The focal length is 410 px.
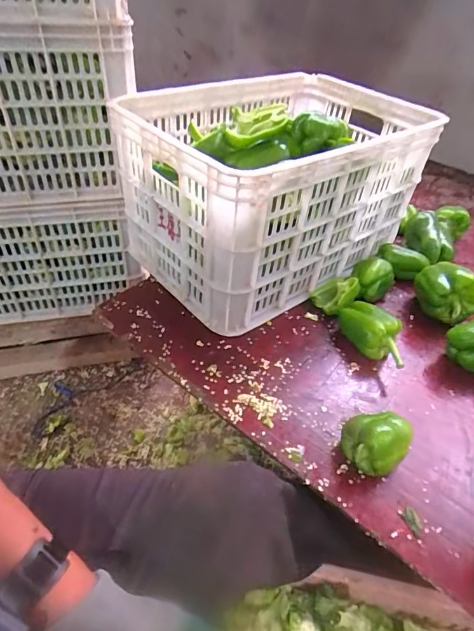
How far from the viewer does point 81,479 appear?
1.654 feet

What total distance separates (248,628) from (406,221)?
797 mm

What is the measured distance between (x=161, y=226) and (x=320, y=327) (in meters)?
0.33

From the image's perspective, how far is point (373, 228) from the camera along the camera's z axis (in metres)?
0.79

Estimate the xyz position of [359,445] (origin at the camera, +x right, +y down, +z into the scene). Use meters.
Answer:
(0.152, 0.162, 0.510)

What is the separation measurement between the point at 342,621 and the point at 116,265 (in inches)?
29.39

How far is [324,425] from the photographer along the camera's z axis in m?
0.58

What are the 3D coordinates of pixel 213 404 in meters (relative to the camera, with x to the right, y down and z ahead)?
(-0.033, 0.128, 0.590)

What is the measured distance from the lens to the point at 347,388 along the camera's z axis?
0.64 m

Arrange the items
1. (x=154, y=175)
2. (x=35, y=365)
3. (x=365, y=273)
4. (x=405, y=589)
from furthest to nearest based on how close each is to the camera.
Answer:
1. (x=35, y=365)
2. (x=365, y=273)
3. (x=154, y=175)
4. (x=405, y=589)

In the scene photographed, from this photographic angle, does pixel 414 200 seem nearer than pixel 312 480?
No

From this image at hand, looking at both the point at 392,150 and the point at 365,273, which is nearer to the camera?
the point at 392,150

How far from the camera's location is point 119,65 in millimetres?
678

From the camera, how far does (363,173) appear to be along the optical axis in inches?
25.51

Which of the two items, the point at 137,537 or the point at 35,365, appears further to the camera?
the point at 35,365

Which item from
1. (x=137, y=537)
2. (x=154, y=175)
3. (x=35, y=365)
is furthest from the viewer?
(x=35, y=365)

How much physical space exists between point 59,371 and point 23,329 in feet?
0.51

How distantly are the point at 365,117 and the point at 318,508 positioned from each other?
0.75 meters

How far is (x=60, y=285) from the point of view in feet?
2.97

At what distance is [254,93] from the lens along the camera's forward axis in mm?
817

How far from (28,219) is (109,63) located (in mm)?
319

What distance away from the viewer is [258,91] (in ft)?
2.64

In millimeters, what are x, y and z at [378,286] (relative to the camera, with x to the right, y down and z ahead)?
(263, -54, 761)
